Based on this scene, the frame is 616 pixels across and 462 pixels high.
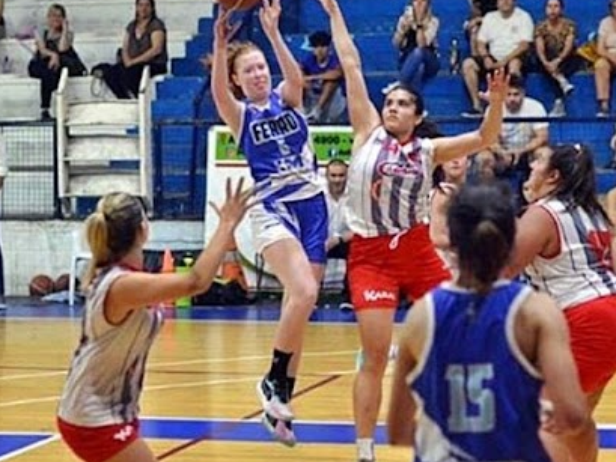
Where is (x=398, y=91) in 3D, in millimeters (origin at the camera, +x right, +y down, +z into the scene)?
(396, -615, 6631)

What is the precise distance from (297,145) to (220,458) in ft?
5.09

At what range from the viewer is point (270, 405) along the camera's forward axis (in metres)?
6.78

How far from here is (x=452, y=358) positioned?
3612mm

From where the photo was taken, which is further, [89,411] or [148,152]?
[148,152]

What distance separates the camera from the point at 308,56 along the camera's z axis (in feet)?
51.8

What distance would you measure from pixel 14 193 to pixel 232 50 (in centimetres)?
951

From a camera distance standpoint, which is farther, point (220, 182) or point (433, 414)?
point (220, 182)

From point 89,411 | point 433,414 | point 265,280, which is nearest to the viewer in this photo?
point 433,414

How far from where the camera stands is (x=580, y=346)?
553cm

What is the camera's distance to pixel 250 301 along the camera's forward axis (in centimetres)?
1468

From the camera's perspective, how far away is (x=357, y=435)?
21.2 feet

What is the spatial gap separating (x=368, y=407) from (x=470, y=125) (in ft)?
28.5

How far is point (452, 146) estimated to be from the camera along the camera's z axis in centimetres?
664

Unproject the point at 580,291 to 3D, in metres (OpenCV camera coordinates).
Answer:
(1.01, 0.22, 5.57)

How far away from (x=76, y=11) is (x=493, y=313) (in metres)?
15.3

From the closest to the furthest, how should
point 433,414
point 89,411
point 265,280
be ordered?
point 433,414
point 89,411
point 265,280

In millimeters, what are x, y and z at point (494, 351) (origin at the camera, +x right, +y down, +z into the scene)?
(442, 285, 3578)

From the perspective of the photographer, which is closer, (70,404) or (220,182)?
(70,404)

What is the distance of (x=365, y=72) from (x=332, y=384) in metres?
7.46

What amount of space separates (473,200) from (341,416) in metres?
4.90

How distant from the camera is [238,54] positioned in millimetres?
7230

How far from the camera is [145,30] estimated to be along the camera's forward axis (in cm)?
1667
